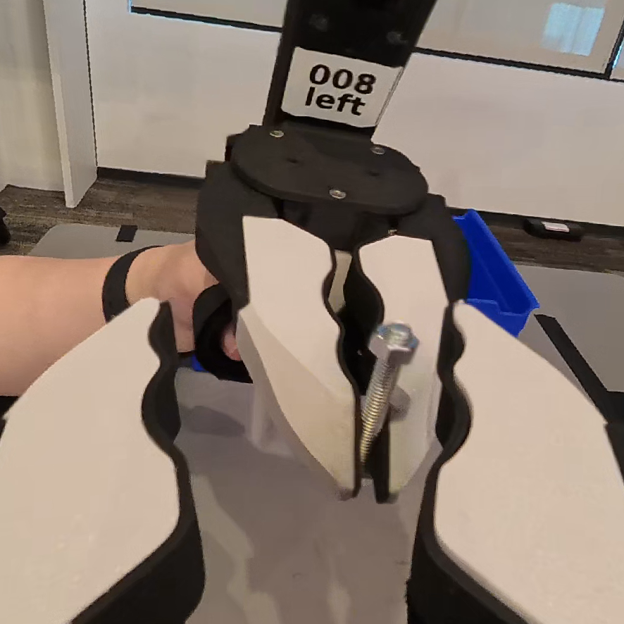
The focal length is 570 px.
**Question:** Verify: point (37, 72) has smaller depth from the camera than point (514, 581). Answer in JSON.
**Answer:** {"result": false}

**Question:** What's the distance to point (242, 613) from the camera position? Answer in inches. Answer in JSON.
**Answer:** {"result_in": 12.1}

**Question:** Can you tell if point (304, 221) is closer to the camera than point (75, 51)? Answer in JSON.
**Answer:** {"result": true}

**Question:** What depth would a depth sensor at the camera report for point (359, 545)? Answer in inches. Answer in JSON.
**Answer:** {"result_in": 14.0}

